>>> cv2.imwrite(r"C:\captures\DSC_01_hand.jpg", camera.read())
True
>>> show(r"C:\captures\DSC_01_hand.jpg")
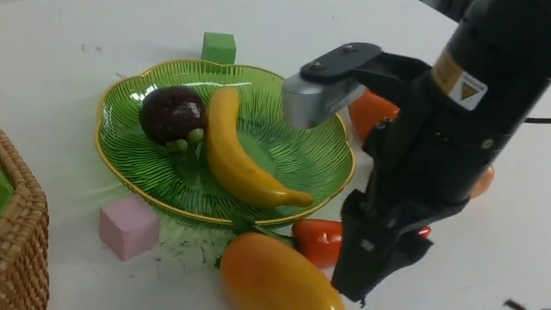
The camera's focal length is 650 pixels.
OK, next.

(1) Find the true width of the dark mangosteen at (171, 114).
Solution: Approx. 6.1 cm.
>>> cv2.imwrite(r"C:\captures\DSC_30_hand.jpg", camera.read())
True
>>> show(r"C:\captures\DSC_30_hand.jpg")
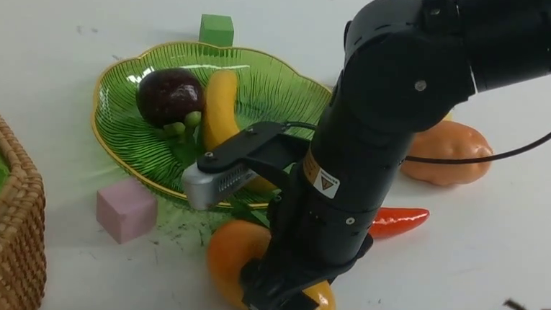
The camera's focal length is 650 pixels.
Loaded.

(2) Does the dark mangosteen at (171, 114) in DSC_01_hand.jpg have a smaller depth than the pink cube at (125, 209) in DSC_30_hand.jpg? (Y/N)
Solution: N.
